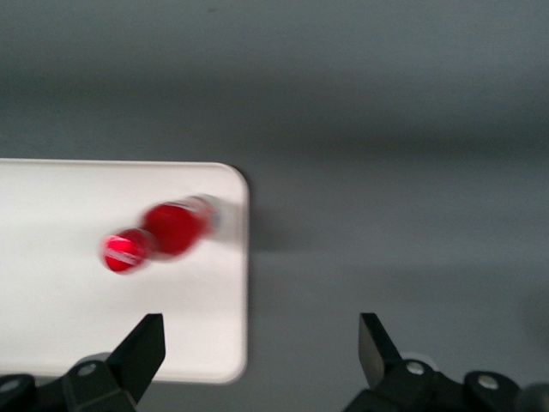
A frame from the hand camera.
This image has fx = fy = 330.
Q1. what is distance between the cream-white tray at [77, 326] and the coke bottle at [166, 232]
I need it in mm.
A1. About 250 millimeters apart.

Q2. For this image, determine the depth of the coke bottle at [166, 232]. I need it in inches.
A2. Close to 10.5 inches.

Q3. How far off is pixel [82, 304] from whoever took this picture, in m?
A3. The depth is 0.406 meters.

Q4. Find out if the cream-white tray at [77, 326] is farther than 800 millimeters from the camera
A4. nope

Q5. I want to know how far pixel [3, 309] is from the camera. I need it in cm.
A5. Roughly 40.9 centimeters from the viewpoint.

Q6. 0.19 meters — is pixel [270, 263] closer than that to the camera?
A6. nope

